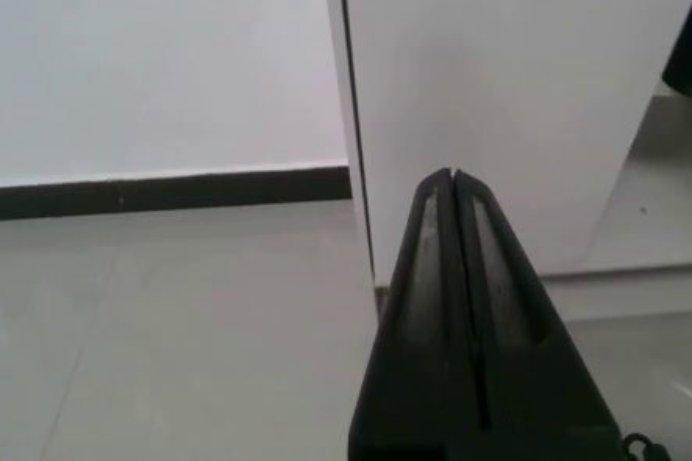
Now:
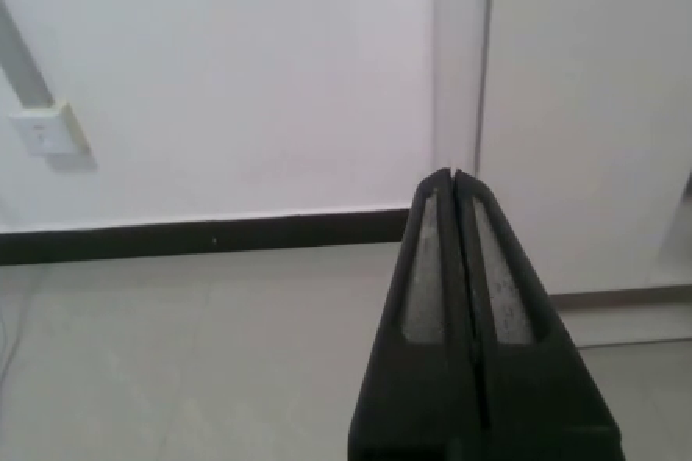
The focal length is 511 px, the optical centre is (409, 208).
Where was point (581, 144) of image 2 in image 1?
[480, 122]
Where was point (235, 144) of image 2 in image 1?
[119, 97]
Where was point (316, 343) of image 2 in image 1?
[222, 318]
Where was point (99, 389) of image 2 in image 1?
out of view
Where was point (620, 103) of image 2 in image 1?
[525, 74]
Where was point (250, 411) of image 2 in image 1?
[144, 395]
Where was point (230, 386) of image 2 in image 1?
[125, 367]
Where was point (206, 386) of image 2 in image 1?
[100, 366]
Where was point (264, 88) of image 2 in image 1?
[140, 32]
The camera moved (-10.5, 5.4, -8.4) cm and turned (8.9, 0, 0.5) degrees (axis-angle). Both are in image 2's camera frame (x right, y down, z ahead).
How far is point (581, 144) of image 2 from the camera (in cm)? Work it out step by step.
Same point in image 1: (480, 122)
Lens distortion: small
Without the rotation = (480, 122) rotated by (-8.9, 0, -0.5) degrees = (479, 202)
Disparity in x = 479 - 581 = -102 px
Pixels from centre = 479 - 409 = 70 px
Depth = (focal length · move right - pixels from centre · move ahead) / disparity = (511 · (-10.5) - 70 · (-8.4)) / (-102) = (-5365.5 - (-588)) / (-102) = -4777.5 / (-102) = 46.8 cm
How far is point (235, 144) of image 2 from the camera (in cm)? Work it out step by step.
Same point in image 1: (119, 97)
Lens distortion: small
Without the rotation = (119, 97) rotated by (-8.9, 0, -0.5) degrees = (124, 180)
Disparity in x = 124 - 235 = -111 px
Pixels from centre = 124 - 409 = -285 px
Depth = (focal length · move right - pixels from centre · move ahead) / disparity = (511 · (-10.5) - (-285) · (-8.4)) / (-111) = (-5365.5 - 2394) / (-111) = -7759.5 / (-111) = 69.9 cm
